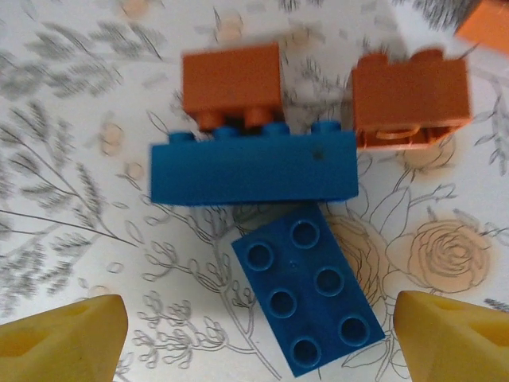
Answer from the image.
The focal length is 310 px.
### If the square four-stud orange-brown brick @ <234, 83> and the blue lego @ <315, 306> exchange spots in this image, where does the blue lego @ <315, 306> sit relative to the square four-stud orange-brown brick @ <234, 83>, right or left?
Left

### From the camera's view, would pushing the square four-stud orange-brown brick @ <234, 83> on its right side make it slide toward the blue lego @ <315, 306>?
No

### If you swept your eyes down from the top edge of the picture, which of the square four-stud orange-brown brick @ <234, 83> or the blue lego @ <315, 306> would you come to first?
The square four-stud orange-brown brick

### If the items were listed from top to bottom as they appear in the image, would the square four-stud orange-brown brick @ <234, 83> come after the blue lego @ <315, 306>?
No

